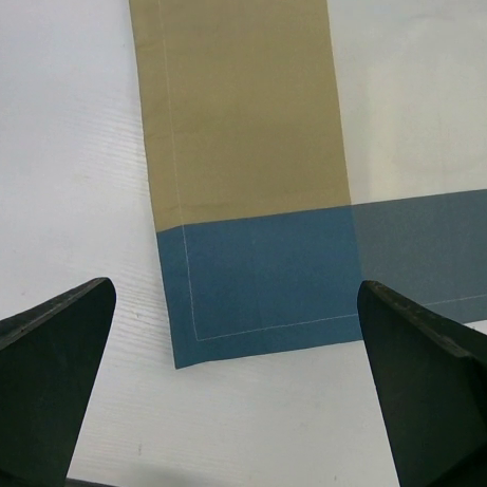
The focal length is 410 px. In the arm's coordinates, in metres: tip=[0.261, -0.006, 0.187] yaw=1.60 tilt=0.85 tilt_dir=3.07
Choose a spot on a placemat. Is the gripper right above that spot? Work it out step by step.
Placemat: pixel (340, 191)
Spot straight below the gripper: (218, 253)
Gap right in the image ≈ 0.097 m
Gap up in the image ≈ 0.050 m
Image right, in the arm's axes = (cos(yaw), sin(yaw)) = (cos(1.60), sin(1.60)) = (-0.029, 1.000)
Image up, in the arm's axes = (-sin(yaw), cos(yaw)) = (-1.000, -0.029)
Move = gap right · image right + gap up · image up = 0.097 · (-0.029, 1.000) + 0.050 · (-1.000, -0.029) = (-0.053, 0.096) m
Target = tip + move = (0.261, -0.006) + (-0.053, 0.096) = (0.208, 0.090) m
Length of the move = √((-0.053)² + 0.096²) = 0.110 m
Lined up (within 0.02 m)? 0.110 ≥ 0.02, so no
